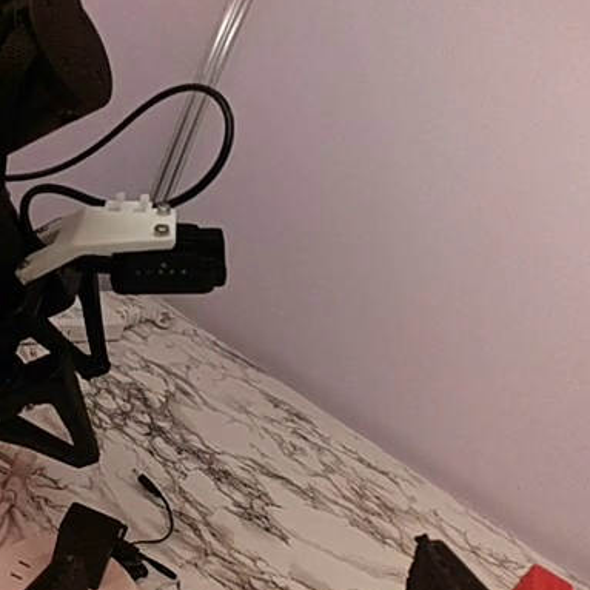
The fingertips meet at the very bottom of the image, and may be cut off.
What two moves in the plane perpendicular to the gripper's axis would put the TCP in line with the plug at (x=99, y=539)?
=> You'd move 81mm to the left and 164mm down.
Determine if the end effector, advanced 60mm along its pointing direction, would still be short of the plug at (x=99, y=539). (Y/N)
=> Y.
